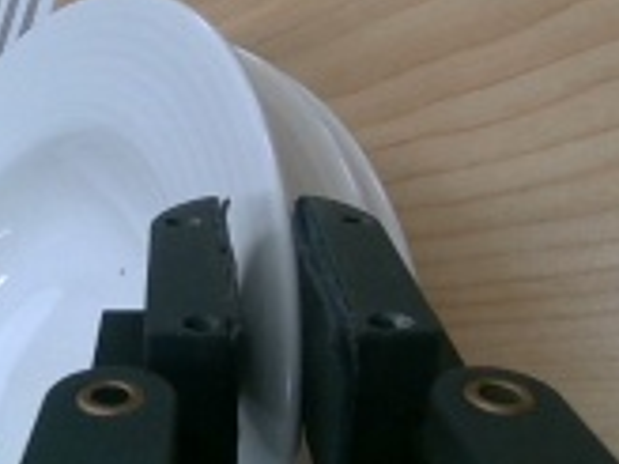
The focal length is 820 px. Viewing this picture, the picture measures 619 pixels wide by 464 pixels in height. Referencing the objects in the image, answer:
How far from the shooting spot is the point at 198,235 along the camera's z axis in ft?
0.308

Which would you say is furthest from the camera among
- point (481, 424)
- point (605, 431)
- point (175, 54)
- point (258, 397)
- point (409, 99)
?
point (409, 99)

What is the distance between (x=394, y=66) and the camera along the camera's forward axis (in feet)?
0.660

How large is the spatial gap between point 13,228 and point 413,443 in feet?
0.524

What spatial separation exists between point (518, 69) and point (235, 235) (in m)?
0.090

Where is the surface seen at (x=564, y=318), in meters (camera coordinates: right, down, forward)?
(0.043, 0.015, 0.150)

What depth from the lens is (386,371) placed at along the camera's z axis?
0.076m

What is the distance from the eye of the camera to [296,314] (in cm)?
9.1

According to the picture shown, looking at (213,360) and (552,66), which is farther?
(552,66)

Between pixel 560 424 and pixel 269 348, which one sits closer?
pixel 560 424

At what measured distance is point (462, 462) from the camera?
0.220 feet

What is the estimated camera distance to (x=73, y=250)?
7.85 inches

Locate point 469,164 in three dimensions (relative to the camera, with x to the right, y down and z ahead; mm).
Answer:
(32, -14, 175)

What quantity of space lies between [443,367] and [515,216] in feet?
0.303

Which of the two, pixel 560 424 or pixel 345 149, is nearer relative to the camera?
pixel 560 424

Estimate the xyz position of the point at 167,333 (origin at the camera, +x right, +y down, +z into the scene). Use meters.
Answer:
(-0.013, 0.009, 0.075)

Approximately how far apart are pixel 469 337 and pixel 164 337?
0.313 ft

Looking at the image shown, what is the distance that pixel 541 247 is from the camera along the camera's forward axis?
6.23 inches

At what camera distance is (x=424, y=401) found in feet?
0.249

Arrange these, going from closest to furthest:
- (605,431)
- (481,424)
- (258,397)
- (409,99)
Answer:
(481,424)
(258,397)
(605,431)
(409,99)

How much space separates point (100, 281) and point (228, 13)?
108 millimetres

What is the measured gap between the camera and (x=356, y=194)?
13.3 cm
